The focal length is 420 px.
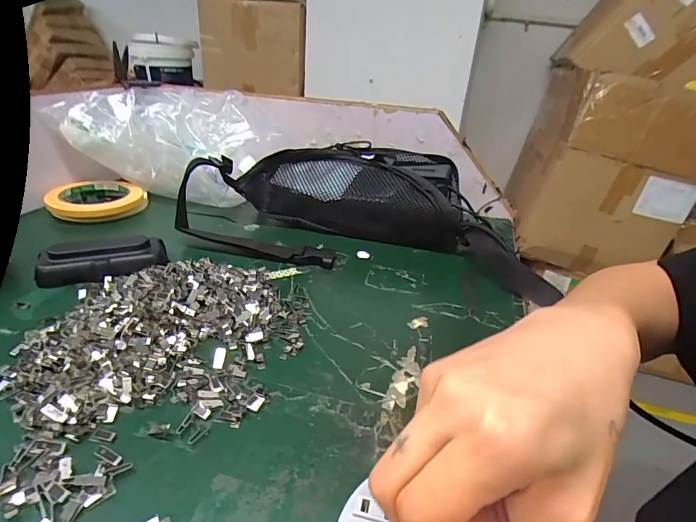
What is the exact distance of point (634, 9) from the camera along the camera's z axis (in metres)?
1.148

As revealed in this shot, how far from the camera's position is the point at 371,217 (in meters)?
0.476

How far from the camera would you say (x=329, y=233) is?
503 mm

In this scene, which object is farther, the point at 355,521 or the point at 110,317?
the point at 110,317

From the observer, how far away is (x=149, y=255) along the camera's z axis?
40.0 cm

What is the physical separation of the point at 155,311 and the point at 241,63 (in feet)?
4.185

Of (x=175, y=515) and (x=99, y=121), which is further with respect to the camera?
(x=99, y=121)

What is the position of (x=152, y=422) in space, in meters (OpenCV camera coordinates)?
(-0.117, 0.097, 0.250)

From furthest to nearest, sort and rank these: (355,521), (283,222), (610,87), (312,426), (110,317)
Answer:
(610,87) > (283,222) > (110,317) > (312,426) > (355,521)

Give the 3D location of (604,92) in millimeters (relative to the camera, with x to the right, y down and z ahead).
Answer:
(725, -478, 1180)

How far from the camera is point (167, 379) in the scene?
0.276 meters

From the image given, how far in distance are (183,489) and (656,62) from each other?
1500 millimetres

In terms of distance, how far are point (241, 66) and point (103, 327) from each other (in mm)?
1304

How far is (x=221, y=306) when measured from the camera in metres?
0.343

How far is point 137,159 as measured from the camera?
0.540 metres

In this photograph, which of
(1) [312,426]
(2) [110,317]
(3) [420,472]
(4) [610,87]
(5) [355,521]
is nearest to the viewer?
(3) [420,472]

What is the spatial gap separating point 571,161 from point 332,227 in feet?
3.234

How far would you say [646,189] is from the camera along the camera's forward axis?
3.896 feet

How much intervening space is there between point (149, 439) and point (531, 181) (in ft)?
4.605

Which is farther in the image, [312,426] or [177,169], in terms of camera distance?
[177,169]

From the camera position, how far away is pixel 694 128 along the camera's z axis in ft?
3.737

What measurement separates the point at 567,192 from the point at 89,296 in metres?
1.231

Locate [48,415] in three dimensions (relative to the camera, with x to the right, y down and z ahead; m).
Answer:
(-0.174, 0.090, 0.243)
